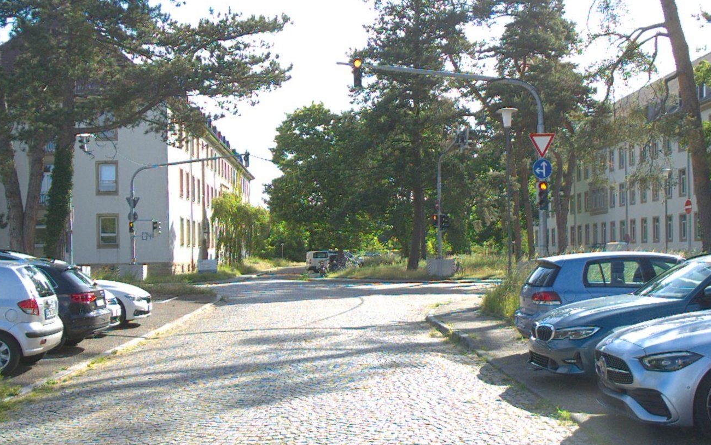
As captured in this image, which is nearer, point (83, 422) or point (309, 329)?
point (83, 422)

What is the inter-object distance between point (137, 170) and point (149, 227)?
3.78 meters

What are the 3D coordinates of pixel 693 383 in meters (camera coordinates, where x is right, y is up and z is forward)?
(2.75, -1.25, 7.17)

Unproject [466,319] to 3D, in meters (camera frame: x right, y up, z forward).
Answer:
(2.43, -2.01, 19.23)

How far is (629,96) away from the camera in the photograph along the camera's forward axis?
3311 centimetres

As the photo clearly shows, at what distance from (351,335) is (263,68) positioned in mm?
16822

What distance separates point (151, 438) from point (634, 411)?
415 cm

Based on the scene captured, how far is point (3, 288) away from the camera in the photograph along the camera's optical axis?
1165cm

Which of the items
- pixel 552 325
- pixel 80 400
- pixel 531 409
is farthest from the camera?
pixel 552 325

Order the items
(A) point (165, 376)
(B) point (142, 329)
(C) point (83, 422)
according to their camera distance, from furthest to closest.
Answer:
1. (B) point (142, 329)
2. (A) point (165, 376)
3. (C) point (83, 422)

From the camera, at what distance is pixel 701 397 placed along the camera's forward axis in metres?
7.11

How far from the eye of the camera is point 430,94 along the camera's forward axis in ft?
173

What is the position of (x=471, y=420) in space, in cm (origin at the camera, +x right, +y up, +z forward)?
(107, -173, 806)

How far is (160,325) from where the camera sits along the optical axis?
67.4 ft

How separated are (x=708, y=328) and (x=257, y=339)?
9.92 metres

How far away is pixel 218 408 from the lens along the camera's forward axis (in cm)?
884

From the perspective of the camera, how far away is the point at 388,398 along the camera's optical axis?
30.3ft

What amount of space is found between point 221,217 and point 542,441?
237ft

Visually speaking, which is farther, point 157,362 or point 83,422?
point 157,362

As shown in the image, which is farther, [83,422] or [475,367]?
[475,367]

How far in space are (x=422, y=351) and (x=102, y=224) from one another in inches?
1977

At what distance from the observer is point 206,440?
726 cm

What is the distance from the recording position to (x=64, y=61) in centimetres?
2902
